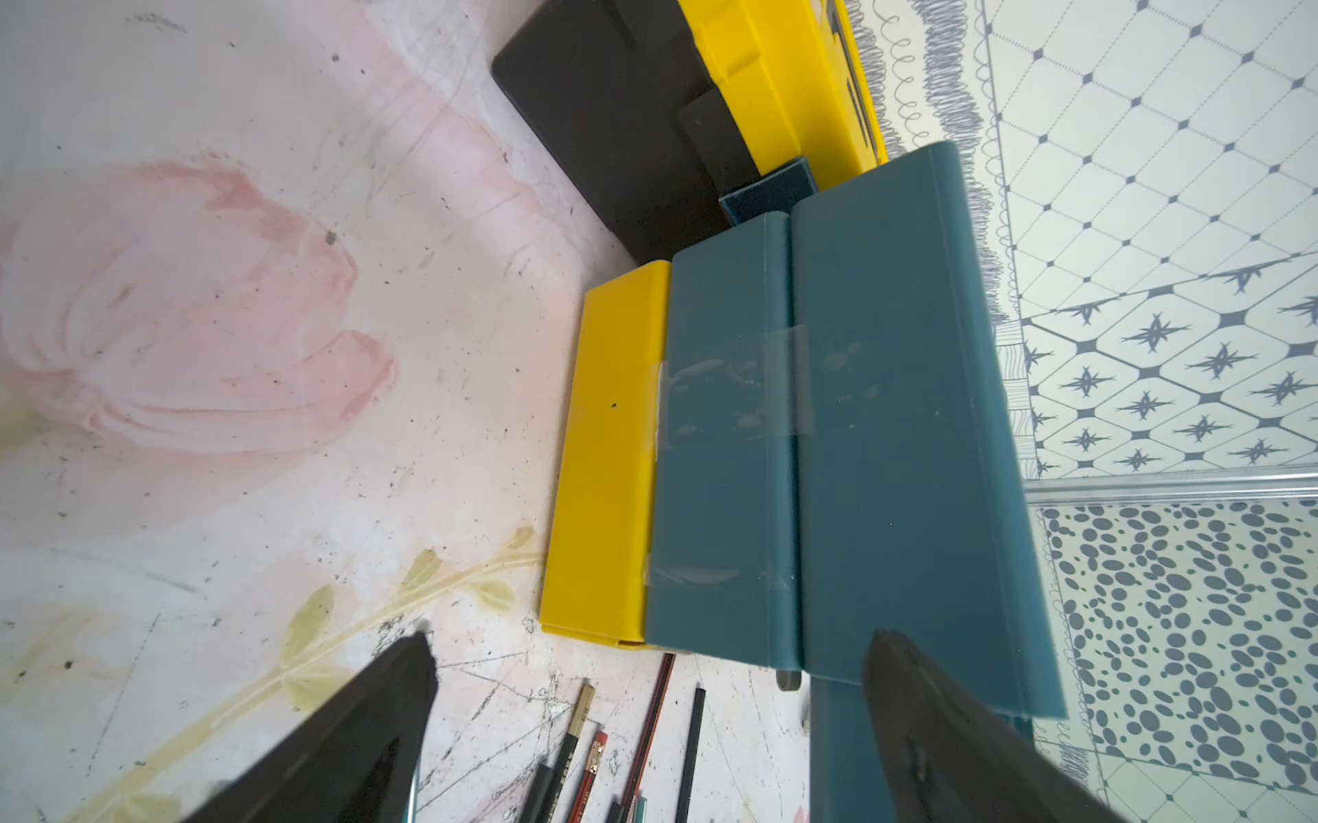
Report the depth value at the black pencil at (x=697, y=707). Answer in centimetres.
Approximately 36.6 cm.
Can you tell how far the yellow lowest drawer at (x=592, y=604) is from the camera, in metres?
Approximately 0.235 m.
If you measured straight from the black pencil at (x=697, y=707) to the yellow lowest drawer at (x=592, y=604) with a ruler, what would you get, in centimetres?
Approximately 19.6 cm.
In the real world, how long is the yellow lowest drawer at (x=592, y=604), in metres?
Approximately 0.201 m.
